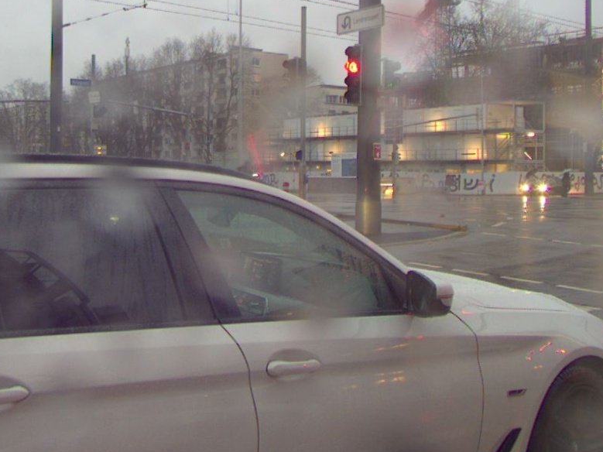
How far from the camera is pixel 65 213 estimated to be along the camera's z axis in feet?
7.28

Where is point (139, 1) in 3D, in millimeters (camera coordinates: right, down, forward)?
(-4440, -6046, 20593)

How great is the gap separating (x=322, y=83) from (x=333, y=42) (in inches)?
32.7

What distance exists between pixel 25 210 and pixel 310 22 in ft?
44.6

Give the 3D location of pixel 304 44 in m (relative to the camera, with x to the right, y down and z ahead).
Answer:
(0.07, -3.45, 15.23)

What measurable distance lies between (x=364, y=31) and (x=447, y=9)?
5.01 feet

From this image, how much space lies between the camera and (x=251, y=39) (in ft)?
50.0

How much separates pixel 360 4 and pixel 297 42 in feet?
6.10

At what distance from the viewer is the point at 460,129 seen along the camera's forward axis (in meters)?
81.4

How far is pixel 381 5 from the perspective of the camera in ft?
48.2

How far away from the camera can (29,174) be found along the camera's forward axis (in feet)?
6.76

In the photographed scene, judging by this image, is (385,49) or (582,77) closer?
(385,49)

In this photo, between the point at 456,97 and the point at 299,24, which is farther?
the point at 456,97

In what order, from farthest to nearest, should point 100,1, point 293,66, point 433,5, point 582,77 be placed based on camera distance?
1. point 582,77
2. point 100,1
3. point 293,66
4. point 433,5

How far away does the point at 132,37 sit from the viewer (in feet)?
73.8

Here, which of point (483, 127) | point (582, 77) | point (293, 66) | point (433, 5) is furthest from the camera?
point (483, 127)

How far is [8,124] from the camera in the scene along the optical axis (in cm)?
215

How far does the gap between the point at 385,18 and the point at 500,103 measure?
229 ft

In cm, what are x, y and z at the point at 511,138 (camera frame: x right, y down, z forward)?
(2018, -849, 8094)

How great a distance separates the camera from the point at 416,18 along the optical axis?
14.9 metres

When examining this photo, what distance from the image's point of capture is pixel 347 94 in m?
15.3

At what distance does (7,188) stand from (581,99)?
52448 mm

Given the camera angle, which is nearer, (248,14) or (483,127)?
(248,14)
